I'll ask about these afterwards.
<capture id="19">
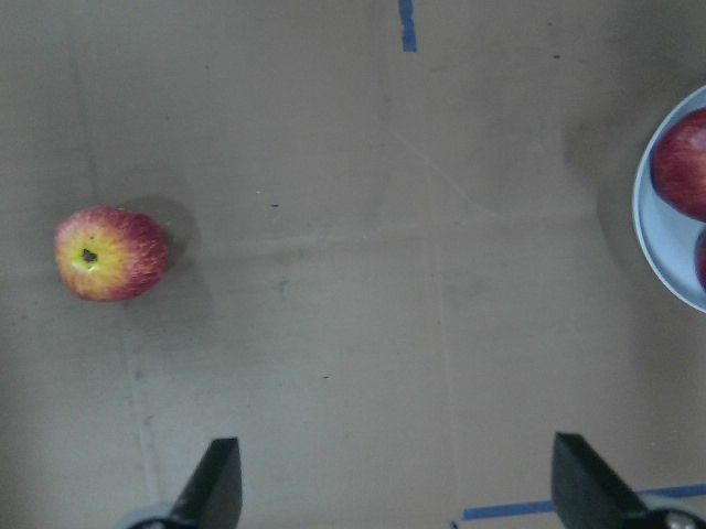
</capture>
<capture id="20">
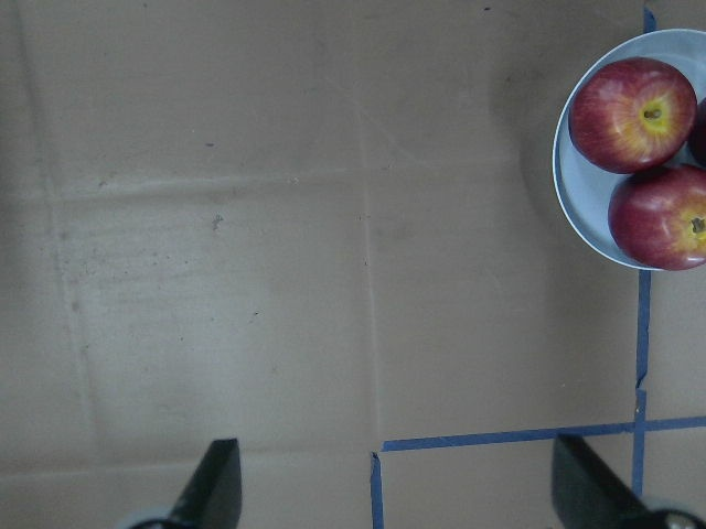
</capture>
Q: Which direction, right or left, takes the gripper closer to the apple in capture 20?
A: right
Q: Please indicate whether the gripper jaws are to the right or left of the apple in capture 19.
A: right
